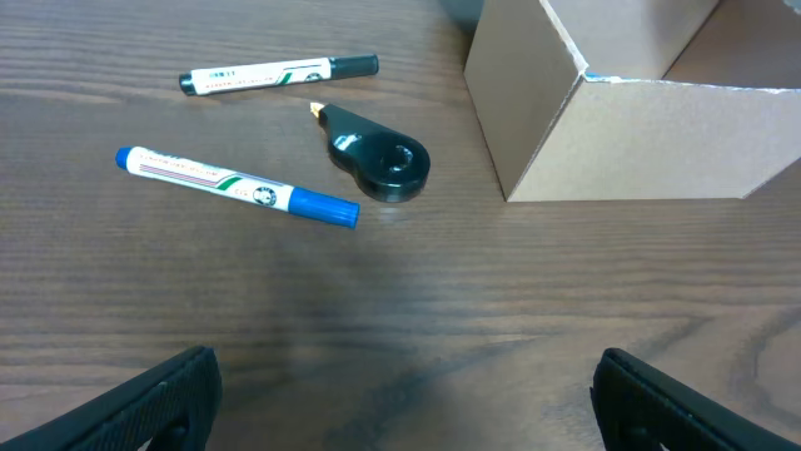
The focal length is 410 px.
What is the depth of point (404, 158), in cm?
24.8
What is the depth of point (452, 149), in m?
0.286
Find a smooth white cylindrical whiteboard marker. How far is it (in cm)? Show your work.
Position in the image: (204, 82)
Edge pixels: (179, 84), (378, 65)
Apparent size = sqrt((378 - 179)^2 + (84 - 65)^2) = 200 px
Real size ≈ 14.0 cm
Distance from the camera = focal length * real size / apparent size = 410 * 14.0 / 200 = 28.7 cm
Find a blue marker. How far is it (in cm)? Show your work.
Position in the image: (159, 167)
Edge pixels: (116, 155), (357, 215)
Apparent size = sqrt((357 - 116)^2 + (215 - 155)^2) = 248 px
Real size ≈ 13.9 cm
Distance from the camera = focal length * real size / apparent size = 410 * 13.9 / 248 = 23.0 cm
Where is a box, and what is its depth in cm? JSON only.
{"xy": [635, 94], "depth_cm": 19.5}
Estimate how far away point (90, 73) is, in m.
0.276
